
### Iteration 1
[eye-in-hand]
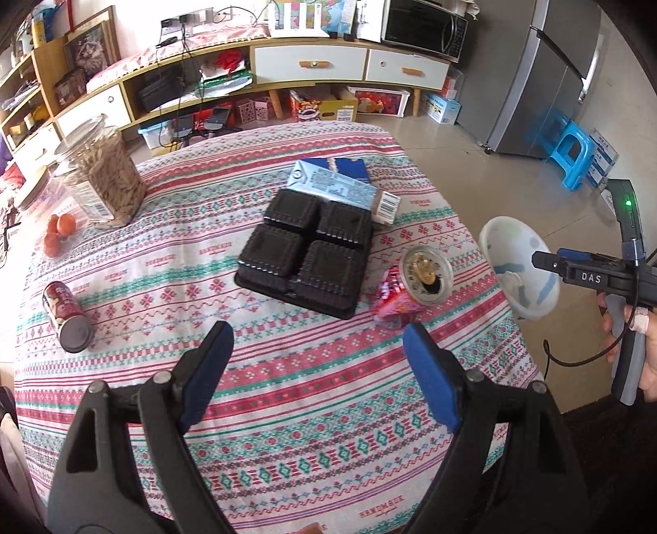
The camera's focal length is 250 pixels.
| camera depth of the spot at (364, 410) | 0.188 m |
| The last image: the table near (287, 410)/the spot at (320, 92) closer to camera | The table near (287, 410) |

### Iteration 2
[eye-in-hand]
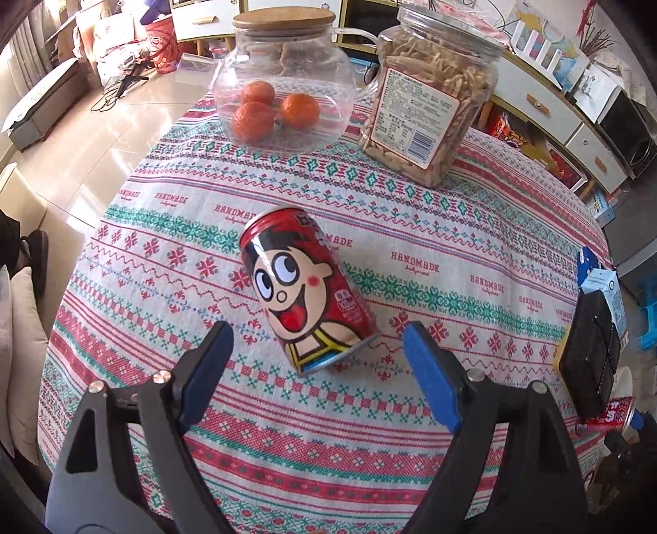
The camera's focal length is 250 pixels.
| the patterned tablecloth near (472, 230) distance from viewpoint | 0.192 m |
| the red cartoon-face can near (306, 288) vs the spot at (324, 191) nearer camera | The red cartoon-face can near (306, 288) |
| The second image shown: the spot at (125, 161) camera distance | 0.743 m |
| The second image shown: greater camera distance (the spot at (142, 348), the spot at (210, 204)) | The spot at (210, 204) |
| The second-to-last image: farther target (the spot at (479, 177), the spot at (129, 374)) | The spot at (479, 177) |
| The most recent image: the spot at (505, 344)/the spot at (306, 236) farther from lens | The spot at (505, 344) |
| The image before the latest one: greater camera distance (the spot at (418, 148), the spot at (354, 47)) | The spot at (418, 148) |
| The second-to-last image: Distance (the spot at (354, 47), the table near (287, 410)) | 1.159 m |
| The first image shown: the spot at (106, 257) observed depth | 0.247 m |
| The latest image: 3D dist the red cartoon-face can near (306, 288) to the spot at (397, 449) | 0.124 m |
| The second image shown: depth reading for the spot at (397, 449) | 0.122 m |
